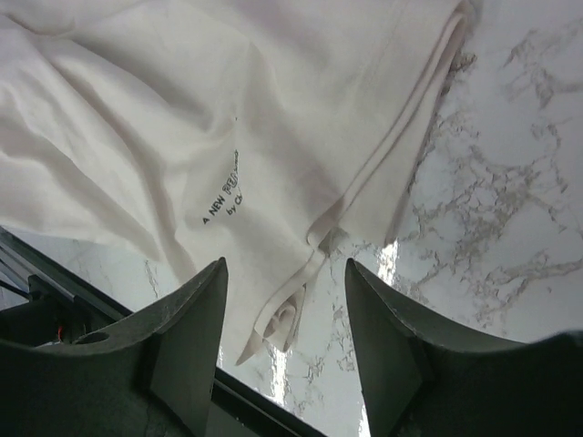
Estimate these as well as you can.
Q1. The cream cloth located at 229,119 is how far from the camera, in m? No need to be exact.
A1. The depth is 0.24 metres.

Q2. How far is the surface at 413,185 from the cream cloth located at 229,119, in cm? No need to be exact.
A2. roughly 13 centimetres

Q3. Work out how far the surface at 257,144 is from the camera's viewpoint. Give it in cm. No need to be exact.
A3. The surface at 257,144 sits about 23 centimetres away.

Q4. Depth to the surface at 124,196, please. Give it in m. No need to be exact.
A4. I'd estimate 0.30 metres.

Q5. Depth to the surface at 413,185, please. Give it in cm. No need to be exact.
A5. I'd estimate 17 centimetres.

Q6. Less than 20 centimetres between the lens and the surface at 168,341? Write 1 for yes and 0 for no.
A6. 1

